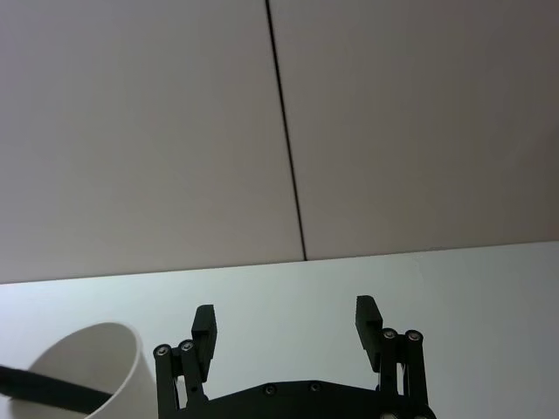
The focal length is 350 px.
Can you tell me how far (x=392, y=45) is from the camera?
32.5 centimetres

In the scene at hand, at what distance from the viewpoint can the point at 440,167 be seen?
39.6cm

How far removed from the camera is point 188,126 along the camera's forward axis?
0.38 metres

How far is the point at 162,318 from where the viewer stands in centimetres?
43.3

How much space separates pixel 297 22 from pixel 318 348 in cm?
33.1

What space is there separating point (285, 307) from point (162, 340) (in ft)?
0.49

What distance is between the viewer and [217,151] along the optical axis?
0.40 meters

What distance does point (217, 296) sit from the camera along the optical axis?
450mm

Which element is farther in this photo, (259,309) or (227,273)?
(227,273)

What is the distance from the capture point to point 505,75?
33.5 centimetres

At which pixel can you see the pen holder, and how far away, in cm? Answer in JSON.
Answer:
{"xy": [83, 371], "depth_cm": 28.2}

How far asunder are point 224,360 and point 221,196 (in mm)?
190

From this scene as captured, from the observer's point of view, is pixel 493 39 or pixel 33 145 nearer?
pixel 493 39

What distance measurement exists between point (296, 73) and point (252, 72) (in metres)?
0.04

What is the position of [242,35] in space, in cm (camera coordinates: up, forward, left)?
(16.6, 32.5, 3.4)

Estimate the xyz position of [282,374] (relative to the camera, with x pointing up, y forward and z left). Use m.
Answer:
(-0.170, 0.354, -0.005)

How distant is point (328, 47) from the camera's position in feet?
1.08

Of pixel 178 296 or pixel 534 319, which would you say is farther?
pixel 178 296
